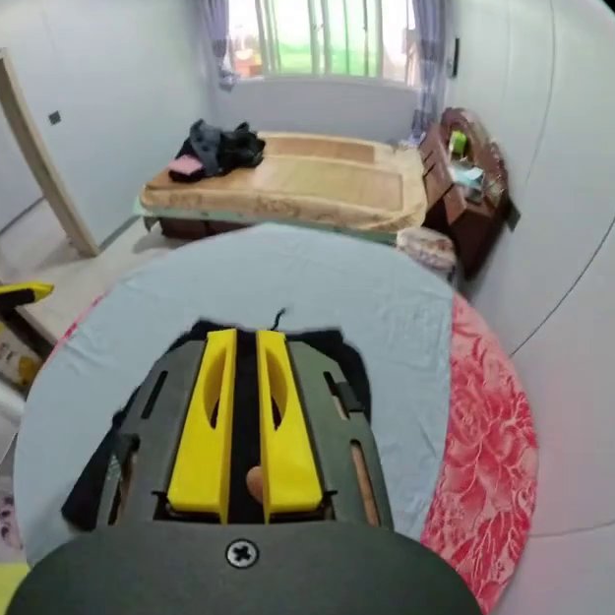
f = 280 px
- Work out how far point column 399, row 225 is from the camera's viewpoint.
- I'd estimate 2.14 m.
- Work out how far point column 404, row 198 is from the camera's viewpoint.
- I'd estimate 2.41 m.
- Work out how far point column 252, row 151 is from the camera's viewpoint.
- I'd estimate 2.97 m.
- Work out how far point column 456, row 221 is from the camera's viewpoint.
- I'd estimate 1.61 m.
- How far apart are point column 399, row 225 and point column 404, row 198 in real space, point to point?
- Looks like 0.47 m.
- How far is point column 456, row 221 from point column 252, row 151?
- About 2.42 m apart.
